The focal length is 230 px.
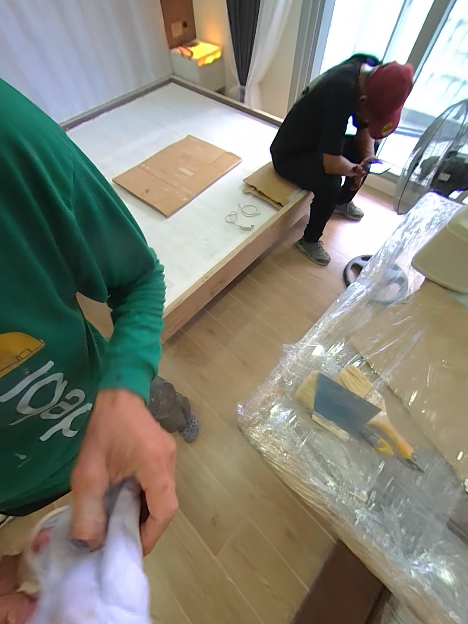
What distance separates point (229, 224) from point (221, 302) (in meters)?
0.505

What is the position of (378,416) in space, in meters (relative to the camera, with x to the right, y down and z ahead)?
(0.327, 0.236, 0.515)

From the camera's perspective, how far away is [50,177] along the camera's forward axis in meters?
0.158

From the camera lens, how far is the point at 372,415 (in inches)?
19.53

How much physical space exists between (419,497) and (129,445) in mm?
605

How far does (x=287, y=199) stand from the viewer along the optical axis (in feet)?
4.961

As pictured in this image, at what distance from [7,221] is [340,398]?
1.953ft

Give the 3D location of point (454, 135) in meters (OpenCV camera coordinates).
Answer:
(1.235, -0.991, 1.280)

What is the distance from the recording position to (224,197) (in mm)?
1523

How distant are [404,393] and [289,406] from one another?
0.955 feet

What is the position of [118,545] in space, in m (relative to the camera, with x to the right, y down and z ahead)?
(-0.088, 0.178, 0.174)

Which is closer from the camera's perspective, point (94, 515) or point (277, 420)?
point (94, 515)

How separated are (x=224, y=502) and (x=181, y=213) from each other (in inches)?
63.37

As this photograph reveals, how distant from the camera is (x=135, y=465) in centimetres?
18.8

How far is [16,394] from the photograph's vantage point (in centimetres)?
21.5

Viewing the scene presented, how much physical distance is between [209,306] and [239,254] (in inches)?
17.33

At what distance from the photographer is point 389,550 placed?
43.7cm

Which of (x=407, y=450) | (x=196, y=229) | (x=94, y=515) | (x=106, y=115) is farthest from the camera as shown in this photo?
(x=106, y=115)

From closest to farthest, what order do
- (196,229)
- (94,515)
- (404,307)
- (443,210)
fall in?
(94,515)
(404,307)
(443,210)
(196,229)

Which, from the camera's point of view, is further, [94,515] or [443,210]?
[443,210]

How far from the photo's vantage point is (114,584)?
0.511ft

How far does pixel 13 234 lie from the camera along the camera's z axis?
0.154m

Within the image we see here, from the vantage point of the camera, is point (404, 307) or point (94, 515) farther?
point (404, 307)
